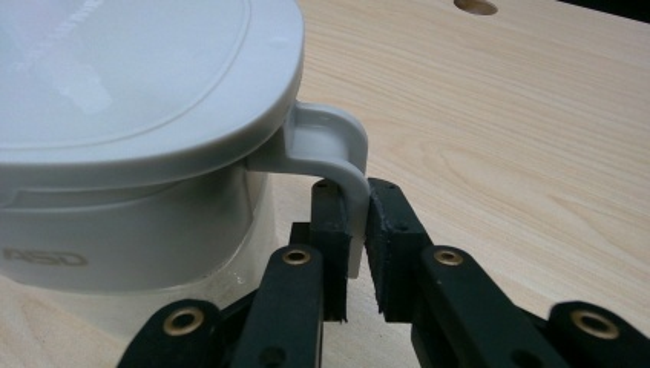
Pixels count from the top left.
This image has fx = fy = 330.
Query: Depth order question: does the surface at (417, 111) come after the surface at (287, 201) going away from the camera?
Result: Yep.
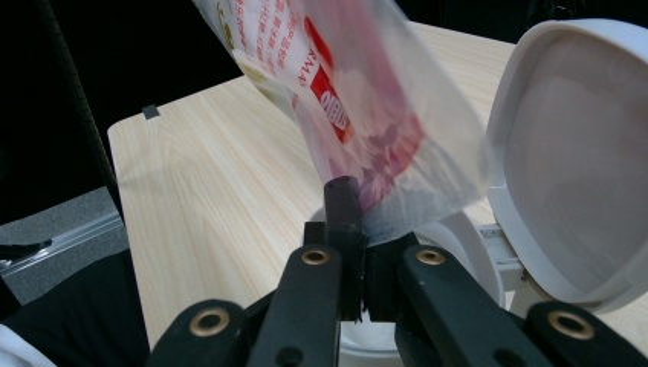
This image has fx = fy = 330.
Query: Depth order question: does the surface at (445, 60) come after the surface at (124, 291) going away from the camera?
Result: Yep.
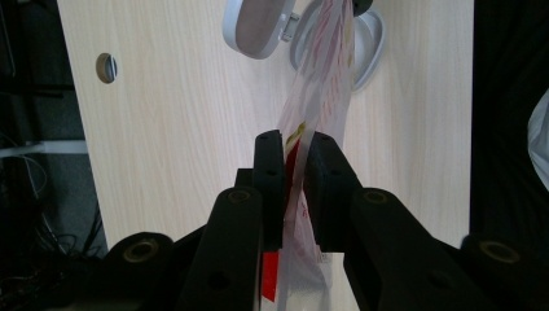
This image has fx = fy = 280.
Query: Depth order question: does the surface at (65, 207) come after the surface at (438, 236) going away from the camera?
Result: Yep.
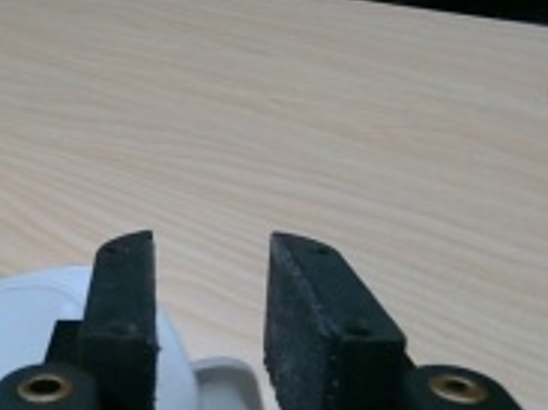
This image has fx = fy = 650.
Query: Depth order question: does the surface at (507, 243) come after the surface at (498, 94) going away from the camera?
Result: Nope.
